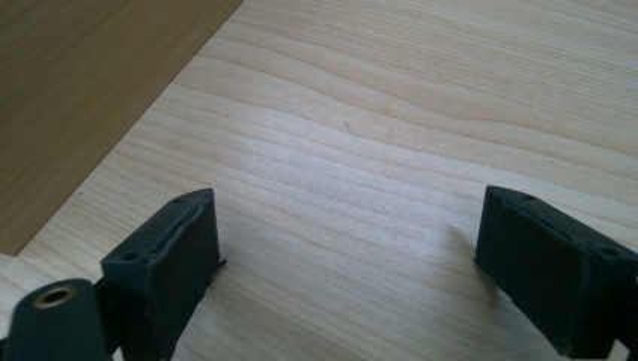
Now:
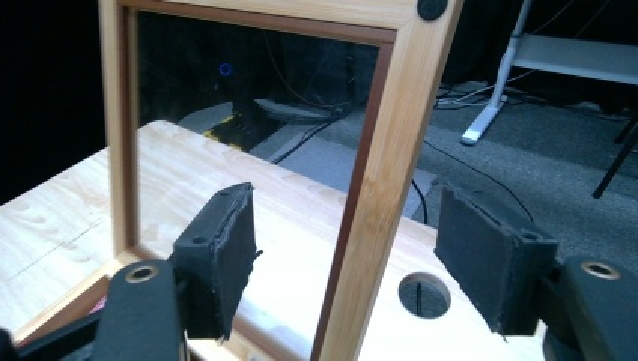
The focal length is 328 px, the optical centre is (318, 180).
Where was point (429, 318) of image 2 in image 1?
out of view
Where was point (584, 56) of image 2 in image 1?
out of view
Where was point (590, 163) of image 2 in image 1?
out of view
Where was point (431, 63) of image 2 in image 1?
out of view
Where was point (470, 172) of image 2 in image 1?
out of view
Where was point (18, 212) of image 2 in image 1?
out of view
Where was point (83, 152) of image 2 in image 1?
out of view
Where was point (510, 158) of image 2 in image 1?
out of view
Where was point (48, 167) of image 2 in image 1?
out of view
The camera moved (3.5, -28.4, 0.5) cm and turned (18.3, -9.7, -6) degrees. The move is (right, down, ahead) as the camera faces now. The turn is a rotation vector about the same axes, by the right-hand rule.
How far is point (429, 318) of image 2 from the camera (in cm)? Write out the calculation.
Same point in image 1: out of view, so can't triangulate
Estimated depth ≈ 30.3 cm
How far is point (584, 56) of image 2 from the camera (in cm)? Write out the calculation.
Same point in image 1: out of view, so can't triangulate
Estimated depth ≈ 139.9 cm
